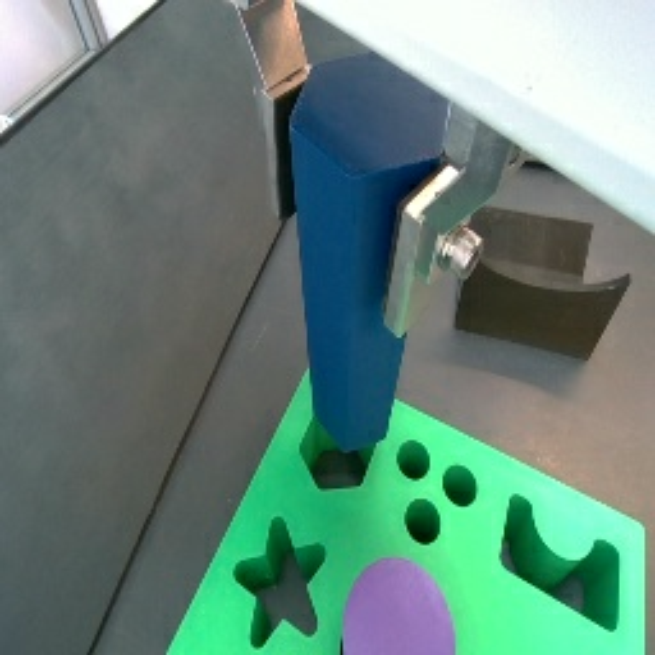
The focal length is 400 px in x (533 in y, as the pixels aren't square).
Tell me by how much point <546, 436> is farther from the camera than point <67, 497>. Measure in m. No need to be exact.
0.05 m
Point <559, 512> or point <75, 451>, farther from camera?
point <75, 451>
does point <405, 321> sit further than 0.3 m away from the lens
no
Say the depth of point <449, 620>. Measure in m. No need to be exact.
0.18 m
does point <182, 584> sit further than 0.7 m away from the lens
no
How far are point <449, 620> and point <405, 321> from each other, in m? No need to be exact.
0.11 m
